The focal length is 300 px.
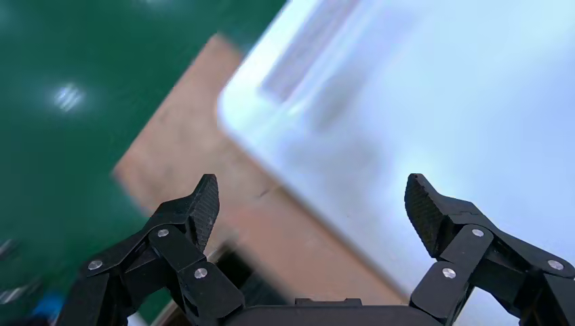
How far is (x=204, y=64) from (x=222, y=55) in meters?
0.056

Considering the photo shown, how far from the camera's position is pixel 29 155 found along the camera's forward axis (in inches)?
45.53

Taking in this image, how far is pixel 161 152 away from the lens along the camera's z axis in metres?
0.858

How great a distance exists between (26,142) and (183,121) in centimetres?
79.6

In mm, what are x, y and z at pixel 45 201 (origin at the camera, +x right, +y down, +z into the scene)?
(-974, 139, 1173)

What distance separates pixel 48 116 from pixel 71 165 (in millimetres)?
204

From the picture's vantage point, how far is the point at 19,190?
46.55 inches

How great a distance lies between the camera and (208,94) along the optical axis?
0.818 metres

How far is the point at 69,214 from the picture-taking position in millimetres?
1167

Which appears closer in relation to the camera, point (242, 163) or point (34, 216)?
point (242, 163)

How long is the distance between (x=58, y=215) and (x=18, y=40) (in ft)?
2.229

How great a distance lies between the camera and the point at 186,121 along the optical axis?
32.84 inches

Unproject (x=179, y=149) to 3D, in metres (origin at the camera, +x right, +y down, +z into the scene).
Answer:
(-0.313, -0.048, 0.846)

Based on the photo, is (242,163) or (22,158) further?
(22,158)

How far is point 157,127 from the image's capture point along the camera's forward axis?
0.858 metres

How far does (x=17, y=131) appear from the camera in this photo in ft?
3.768

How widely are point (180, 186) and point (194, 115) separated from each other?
210mm

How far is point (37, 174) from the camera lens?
3.812 feet

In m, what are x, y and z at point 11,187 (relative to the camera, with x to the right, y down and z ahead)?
(-1.120, 0.086, 1.185)

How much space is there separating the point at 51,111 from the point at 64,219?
1.390ft
